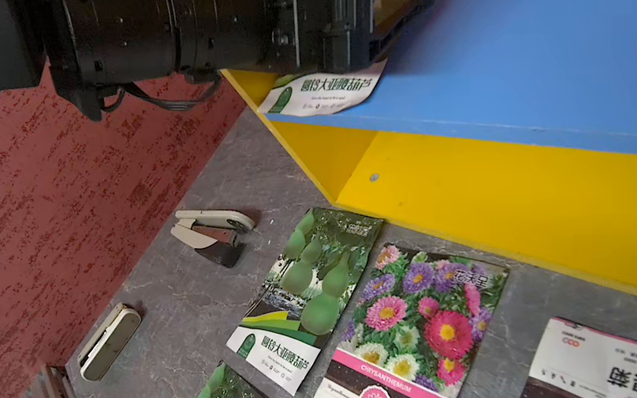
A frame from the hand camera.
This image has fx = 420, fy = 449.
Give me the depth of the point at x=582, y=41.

The point at x=582, y=41 sits about 224 millimeters away.

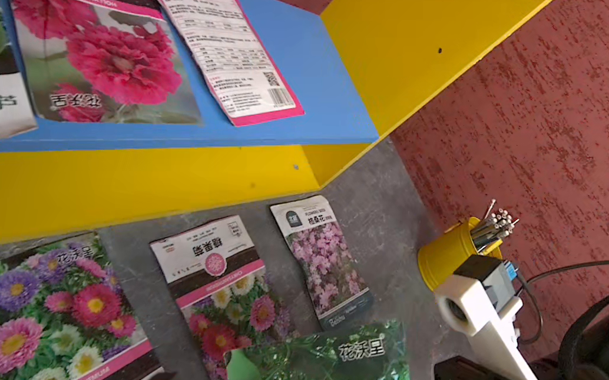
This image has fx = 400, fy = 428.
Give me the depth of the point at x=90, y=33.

The point at x=90, y=33 sits about 319 millimeters away.

